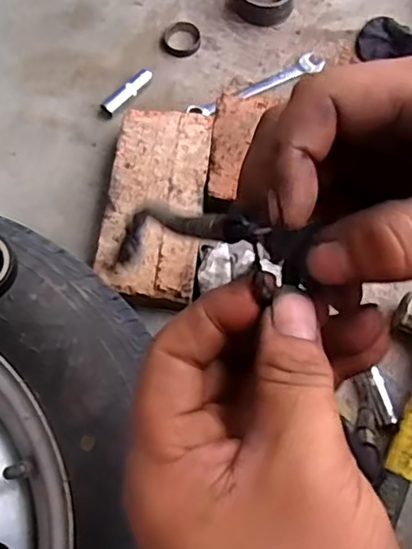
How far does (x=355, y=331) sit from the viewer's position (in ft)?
0.72

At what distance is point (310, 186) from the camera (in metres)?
0.19

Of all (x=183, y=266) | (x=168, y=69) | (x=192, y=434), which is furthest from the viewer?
(x=168, y=69)

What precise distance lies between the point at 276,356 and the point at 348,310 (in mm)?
40

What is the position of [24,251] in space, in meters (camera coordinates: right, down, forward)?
(-0.153, -0.020, 0.502)

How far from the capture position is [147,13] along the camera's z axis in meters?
0.80

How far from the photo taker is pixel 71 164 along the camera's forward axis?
2.396ft

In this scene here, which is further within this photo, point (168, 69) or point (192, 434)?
point (168, 69)

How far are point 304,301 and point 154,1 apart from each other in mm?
718

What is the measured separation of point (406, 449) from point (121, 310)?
32.4 cm

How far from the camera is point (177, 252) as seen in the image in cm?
65.2

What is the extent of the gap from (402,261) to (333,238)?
2.2cm

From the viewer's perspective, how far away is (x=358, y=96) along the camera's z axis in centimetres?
18.8

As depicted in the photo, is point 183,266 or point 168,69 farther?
point 168,69

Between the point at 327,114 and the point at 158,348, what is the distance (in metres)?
0.09

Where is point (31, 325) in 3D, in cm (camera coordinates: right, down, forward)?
(-13.8, 4.0, 47.5)

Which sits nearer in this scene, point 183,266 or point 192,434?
point 192,434

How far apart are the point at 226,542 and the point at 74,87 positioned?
27.85 inches

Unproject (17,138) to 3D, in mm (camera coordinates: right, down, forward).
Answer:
(-241, -174, 755)

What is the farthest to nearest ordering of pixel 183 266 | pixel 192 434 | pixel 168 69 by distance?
pixel 168 69, pixel 183 266, pixel 192 434

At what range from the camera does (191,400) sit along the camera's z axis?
0.20 m

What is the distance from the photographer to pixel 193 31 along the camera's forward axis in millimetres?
796

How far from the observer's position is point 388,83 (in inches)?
7.47
